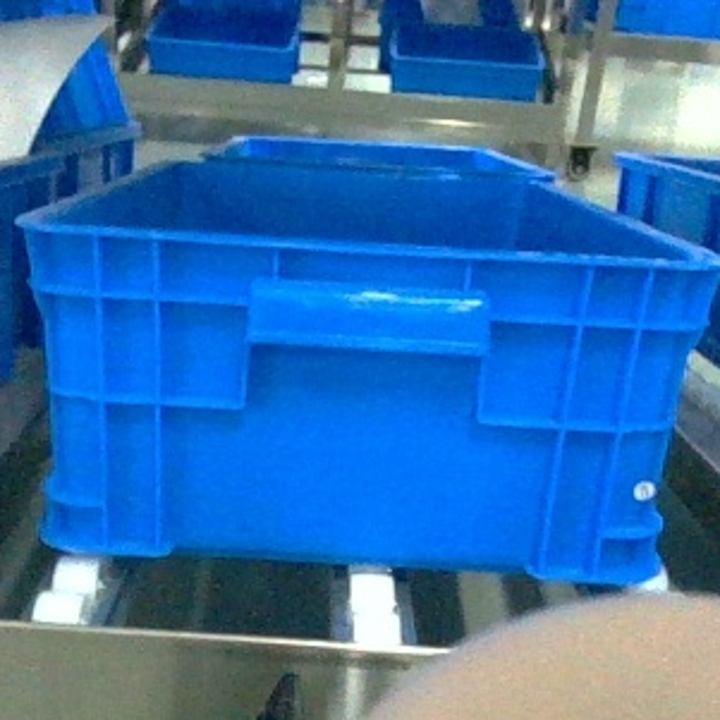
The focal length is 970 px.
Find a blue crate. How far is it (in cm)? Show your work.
Location: (285, 345)
Opposite edges: (48, 349), (676, 385)
Span in pixels = √((676 − 48)² + (385 − 349)²) = 629 px
True span ≈ 28.8 cm
Distance from the camera = focal length × true span / span in pixels = 970 × 28.8 / 629 = 44.4 cm
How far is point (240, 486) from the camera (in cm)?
47.2
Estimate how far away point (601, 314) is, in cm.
43.0
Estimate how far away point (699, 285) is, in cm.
42.5
